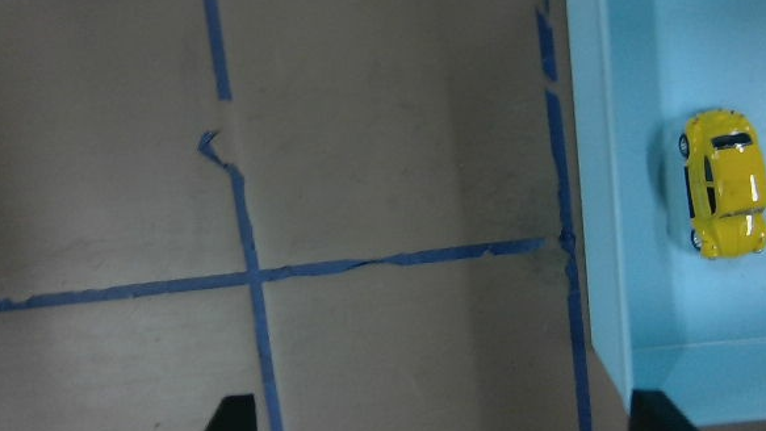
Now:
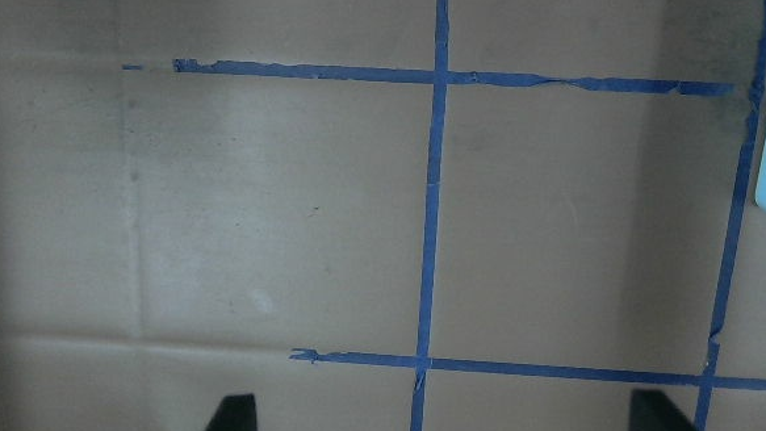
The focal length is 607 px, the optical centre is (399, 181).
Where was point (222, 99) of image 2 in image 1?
[43, 332]
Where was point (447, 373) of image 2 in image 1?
out of view
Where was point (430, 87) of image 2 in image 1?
[246, 288]
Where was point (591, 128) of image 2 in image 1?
[414, 302]
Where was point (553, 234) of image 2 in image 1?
[401, 413]
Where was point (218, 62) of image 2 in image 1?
[32, 297]
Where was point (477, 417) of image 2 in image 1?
out of view
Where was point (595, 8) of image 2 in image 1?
[391, 187]
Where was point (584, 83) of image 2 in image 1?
[396, 260]
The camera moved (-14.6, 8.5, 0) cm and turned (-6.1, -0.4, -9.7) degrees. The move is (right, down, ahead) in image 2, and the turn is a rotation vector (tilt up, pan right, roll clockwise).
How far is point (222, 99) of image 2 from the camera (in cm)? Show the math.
Match in image 1: (43, 332)
Lens distortion: small
Without the rotation = (43, 332) rotated by (6.1, 0.4, 9.7) degrees = (39, 205)
Disparity in x = 39 - 222 = -183 px
Pixels from centre = 39 - 399 = -360 px
Depth = (focal length × move right - pixels from centre × move ahead) / disparity = (607 × (-14.6) - (-360) × 0) / (-183) = (-8862.2 - 0) / (-183) = -8862.2 / (-183) = 48.4 cm
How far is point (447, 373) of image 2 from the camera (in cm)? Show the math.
Match in image 1: out of view, so can't triangulate
Depth by eye ≈ 52.1 cm
